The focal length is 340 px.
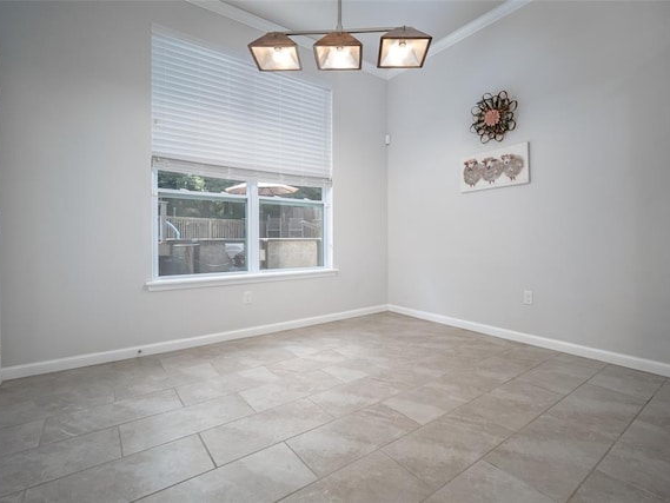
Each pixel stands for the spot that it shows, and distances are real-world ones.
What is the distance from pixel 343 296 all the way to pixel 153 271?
211 cm

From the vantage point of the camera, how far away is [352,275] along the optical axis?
4.27 meters

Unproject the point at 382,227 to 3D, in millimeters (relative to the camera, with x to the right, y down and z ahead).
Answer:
(641, -319, 4535)

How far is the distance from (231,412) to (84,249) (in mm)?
1786

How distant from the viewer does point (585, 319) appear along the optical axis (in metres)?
2.76

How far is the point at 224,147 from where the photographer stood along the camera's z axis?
10.8ft

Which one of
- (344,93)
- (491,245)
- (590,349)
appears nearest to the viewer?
(590,349)

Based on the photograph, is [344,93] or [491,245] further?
[344,93]

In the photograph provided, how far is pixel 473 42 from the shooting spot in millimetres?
3502

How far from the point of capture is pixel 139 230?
9.41 feet

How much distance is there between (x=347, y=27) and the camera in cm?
353

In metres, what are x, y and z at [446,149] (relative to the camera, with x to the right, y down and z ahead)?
(1.28, -1.17, 3.80)

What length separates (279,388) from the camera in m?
2.27

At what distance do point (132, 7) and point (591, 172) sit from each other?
157 inches

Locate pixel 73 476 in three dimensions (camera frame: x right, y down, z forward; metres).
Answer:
(-1.10, 0.94, 1.43)

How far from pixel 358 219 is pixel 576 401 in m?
2.89

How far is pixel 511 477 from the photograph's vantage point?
1385 millimetres

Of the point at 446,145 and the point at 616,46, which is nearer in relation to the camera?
the point at 616,46

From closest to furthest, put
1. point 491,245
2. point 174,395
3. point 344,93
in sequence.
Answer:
point 174,395 < point 491,245 < point 344,93

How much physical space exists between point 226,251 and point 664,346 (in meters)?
3.69

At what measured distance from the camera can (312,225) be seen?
406cm

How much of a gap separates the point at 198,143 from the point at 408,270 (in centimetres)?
280

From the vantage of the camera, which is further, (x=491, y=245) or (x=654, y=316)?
(x=491, y=245)
